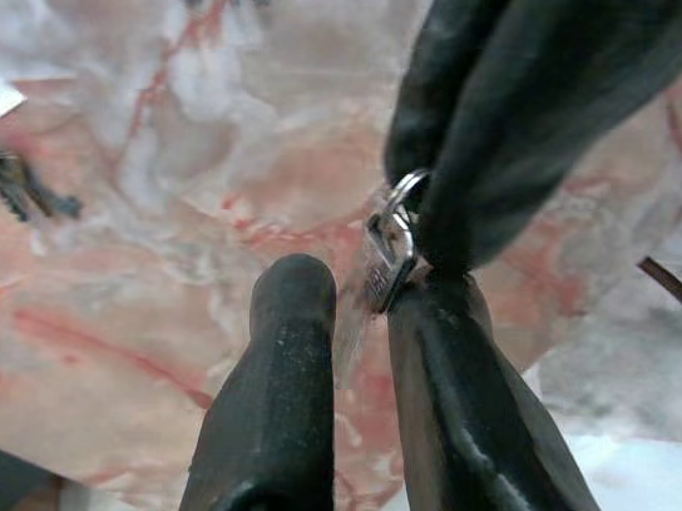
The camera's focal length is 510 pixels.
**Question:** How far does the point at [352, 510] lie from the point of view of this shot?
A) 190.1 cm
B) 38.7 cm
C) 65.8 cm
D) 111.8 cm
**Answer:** C

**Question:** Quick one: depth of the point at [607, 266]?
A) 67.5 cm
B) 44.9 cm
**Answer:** A

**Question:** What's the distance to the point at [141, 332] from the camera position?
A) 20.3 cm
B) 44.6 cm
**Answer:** B

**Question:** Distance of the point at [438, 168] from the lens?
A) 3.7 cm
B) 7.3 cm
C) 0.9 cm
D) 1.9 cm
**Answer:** B

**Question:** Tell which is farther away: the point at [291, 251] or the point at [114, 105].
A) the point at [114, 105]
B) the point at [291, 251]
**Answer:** B

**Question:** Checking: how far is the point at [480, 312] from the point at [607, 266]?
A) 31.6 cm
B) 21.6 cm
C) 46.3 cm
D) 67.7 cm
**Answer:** D

